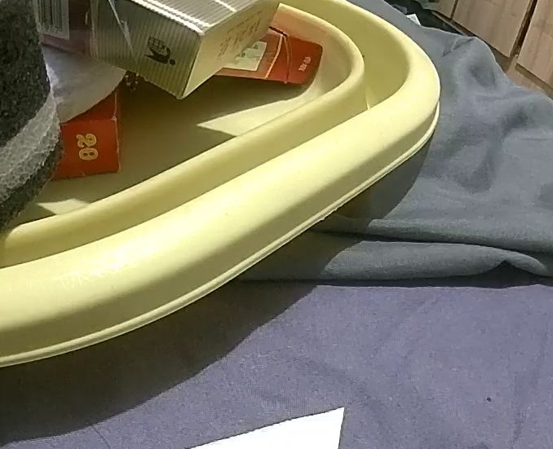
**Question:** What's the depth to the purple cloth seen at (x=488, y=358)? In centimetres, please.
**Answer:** I'd say 13.4 cm.

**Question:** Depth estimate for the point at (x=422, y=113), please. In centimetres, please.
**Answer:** The depth is 14.4 cm.

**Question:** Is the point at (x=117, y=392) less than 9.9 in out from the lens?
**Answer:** Yes

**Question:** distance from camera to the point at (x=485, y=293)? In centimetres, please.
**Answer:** About 15.5 cm from the camera.

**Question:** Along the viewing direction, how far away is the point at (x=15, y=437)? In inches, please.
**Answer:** 3.6 in.

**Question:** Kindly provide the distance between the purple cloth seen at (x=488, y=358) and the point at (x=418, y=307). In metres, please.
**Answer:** About 0.026 m, straight-line.

